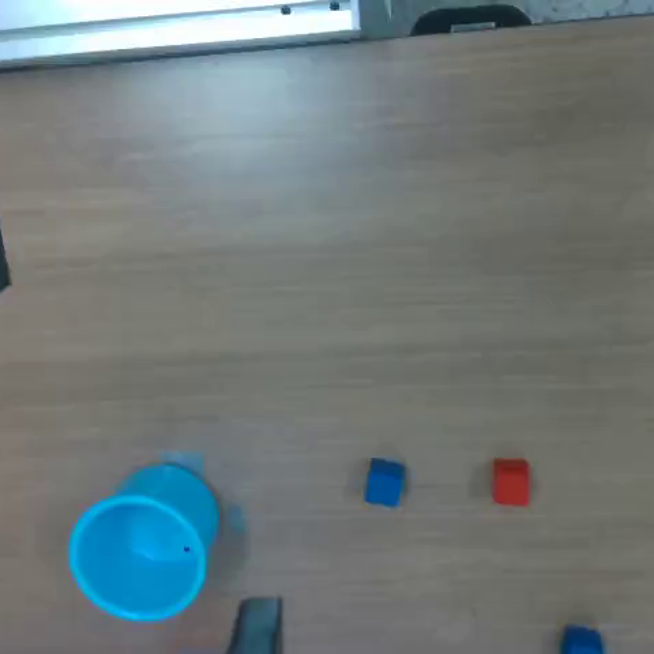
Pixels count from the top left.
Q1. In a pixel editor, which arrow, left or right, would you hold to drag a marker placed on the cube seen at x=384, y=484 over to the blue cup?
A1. left

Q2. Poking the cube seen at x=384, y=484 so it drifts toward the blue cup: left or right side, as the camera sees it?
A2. right

